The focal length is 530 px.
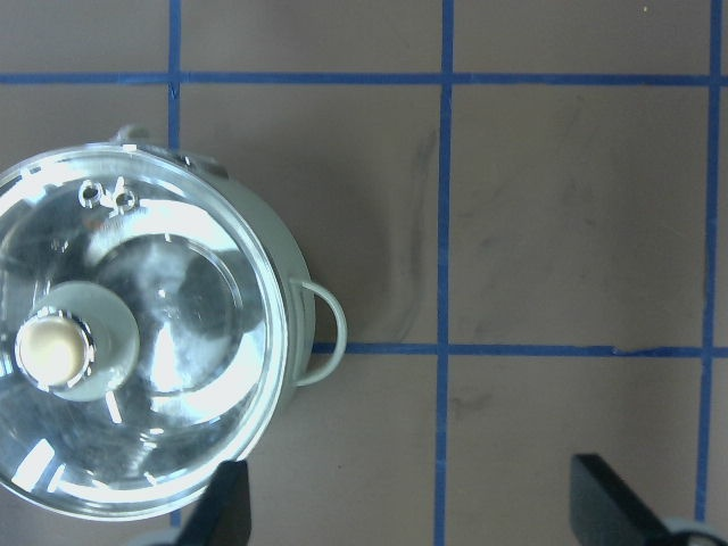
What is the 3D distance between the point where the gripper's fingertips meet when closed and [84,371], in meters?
0.211

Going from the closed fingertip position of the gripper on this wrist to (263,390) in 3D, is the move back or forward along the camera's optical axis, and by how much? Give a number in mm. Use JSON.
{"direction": "forward", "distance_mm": 187}

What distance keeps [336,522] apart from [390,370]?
0.149m

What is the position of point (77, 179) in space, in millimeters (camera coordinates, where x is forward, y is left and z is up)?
(353, 197, 61)

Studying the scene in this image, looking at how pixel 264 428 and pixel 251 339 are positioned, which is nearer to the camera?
pixel 264 428

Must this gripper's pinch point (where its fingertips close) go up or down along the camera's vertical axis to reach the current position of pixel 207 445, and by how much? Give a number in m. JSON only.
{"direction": "down", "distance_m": 0.062}

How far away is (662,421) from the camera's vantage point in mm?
468

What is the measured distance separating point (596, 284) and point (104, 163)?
0.402 metres

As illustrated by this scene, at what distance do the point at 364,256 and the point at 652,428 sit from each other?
0.984 feet

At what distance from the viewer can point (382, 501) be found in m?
0.478

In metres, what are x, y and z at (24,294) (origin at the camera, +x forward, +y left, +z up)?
(0.390, 0.258, -0.018)

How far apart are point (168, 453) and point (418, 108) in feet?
1.123

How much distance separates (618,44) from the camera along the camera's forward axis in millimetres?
455

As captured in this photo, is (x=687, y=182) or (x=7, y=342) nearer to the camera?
(x=7, y=342)

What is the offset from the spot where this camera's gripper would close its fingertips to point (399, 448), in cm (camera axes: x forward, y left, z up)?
(31.6, -1.5, -10.2)

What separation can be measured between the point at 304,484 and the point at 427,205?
27.6cm

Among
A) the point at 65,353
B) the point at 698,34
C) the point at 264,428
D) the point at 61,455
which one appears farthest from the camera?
the point at 698,34

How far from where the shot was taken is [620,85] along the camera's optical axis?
0.457 m

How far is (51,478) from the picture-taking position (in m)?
0.359

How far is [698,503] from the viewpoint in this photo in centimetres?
47.1

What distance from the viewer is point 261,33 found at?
461 mm

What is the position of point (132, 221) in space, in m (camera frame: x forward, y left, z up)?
(0.390, 0.177, 0.036)

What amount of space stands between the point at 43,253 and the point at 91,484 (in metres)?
0.170

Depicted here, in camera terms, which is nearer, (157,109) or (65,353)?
(65,353)

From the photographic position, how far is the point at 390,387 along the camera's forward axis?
1.552ft

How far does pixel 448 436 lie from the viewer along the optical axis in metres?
0.474

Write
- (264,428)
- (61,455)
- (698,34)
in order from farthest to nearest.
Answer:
(698,34) > (61,455) > (264,428)
